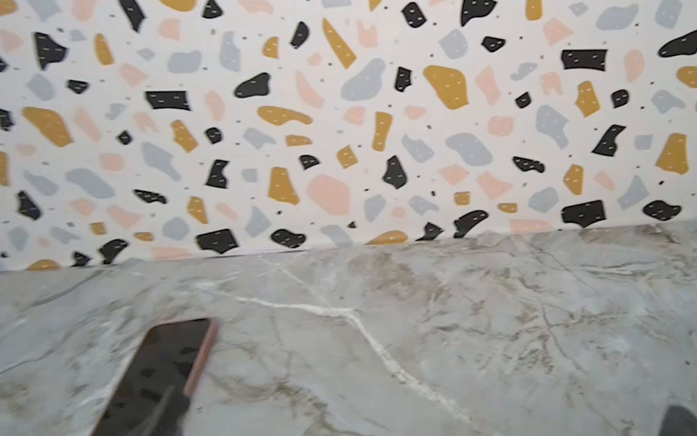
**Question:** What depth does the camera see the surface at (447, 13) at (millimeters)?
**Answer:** 510 mm

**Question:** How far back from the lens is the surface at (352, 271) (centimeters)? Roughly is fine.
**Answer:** 61 cm

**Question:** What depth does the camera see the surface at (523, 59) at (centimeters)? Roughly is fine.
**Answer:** 52 cm

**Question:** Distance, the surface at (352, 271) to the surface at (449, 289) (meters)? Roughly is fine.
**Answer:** 0.12 m

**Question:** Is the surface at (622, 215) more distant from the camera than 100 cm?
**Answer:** no

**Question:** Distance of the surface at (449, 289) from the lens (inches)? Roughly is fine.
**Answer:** 21 in

